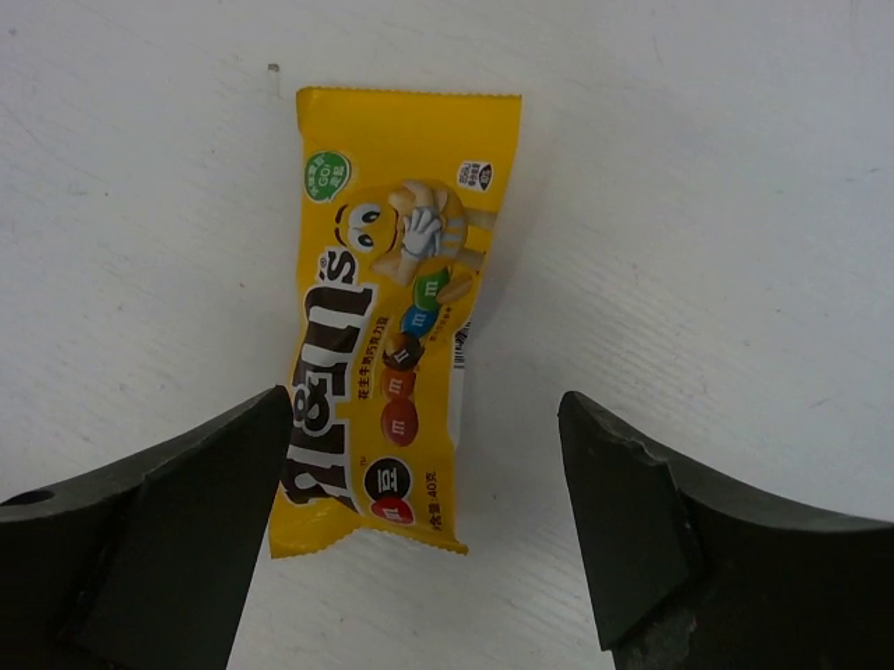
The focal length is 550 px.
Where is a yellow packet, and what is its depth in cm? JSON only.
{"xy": [405, 168], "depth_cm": 15.0}
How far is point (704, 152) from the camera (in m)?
0.161
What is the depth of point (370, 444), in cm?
15.3
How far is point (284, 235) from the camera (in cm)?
17.5
